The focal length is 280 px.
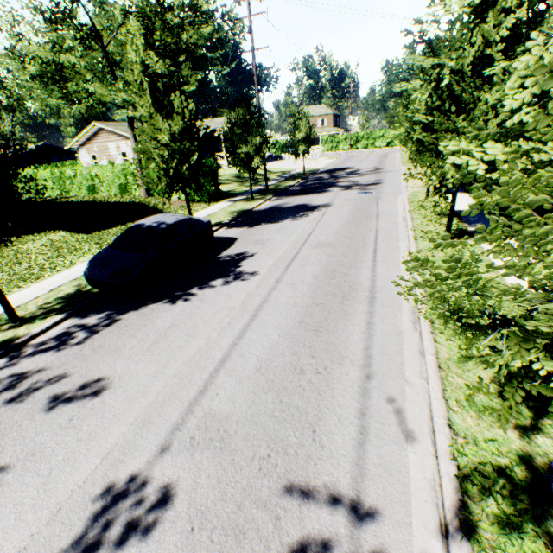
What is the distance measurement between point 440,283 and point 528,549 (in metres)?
2.73

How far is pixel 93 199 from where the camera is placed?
71.6 feet

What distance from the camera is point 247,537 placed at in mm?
3043

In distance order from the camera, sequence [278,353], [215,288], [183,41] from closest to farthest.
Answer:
1. [278,353]
2. [215,288]
3. [183,41]

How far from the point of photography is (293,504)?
328 centimetres

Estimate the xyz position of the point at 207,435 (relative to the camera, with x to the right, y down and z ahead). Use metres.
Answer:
(-1.03, 2.38, 4.15)

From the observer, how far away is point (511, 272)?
1.69 m

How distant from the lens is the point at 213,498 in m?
3.39

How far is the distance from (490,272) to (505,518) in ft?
20.7

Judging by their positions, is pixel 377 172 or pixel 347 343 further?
pixel 377 172

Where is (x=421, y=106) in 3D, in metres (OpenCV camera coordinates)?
(4.41, -5.18, 8.43)

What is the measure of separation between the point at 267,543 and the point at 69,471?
2912 millimetres

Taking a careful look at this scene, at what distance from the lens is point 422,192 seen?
55.9 feet

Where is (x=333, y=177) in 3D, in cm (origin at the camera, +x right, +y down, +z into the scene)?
(552, -950, 2656)

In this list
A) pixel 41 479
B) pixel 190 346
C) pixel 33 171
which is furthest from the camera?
pixel 33 171

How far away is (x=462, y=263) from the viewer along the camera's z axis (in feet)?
5.68

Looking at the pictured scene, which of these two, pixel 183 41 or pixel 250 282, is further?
pixel 183 41

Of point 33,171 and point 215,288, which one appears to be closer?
point 215,288

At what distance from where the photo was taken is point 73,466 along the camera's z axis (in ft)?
12.8

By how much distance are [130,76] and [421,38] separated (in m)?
10.0

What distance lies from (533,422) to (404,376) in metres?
1.66

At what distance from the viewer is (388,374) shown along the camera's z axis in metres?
4.88

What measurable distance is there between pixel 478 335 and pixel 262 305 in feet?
17.2
